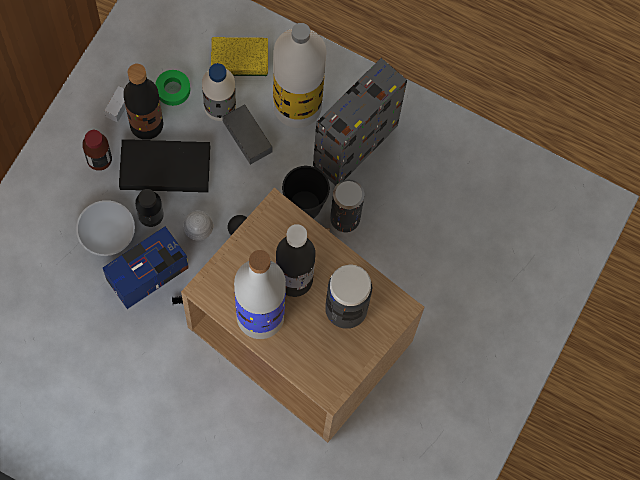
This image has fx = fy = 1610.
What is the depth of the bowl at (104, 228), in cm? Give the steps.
Physical span: about 10.0 cm
Edge pixels: (76, 228), (134, 228)
Span in the image = 134 - 76 = 58 px
Distance = focal length * physical span / span in the image = 1610 * 10.0 / 58 = 277.6 cm
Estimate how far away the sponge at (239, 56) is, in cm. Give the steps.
Physical span: about 10.1 cm
Edge pixels: (211, 56), (267, 56)
Span in the image = 267 - 211 = 56 px
Distance = focal length * physical span / span in the image = 1610 * 10.1 / 56 = 290.4 cm
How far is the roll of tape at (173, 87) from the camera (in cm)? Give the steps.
Physical span: about 6.7 cm
Edge pixels: (168, 70), (179, 104)
Span in the image = sqrt((179 - 168)^2 + (104 - 70)^2) = 36 px
Distance = focal length * physical span / span in the image = 1610 * 6.7 / 36 = 299.6 cm
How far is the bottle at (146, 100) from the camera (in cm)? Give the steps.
Physical span: about 5.9 cm
Edge pixels: (125, 105), (159, 98)
Span in the image = sqrt((159 - 125)^2 + (105 - 98)^2) = 35 px
Distance = focal length * physical span / span in the image = 1610 * 5.9 / 35 = 271.4 cm
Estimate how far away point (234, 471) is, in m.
2.70
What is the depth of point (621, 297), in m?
3.63
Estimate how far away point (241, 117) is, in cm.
286.4
